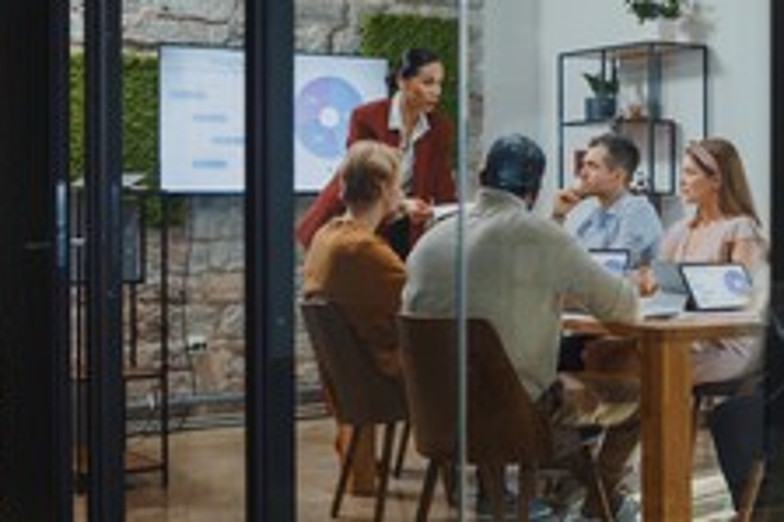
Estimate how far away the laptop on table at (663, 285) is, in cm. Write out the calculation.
Endpoints: (662, 259), (662, 318)
True span ~ 11.1 cm
Span in pixels = 318 - 259 = 59 px
Focal length ~ 1630 px
Distance from the camera = focal length * true span / span in pixels = 1630 * 11.1 / 59 = 306.7 cm
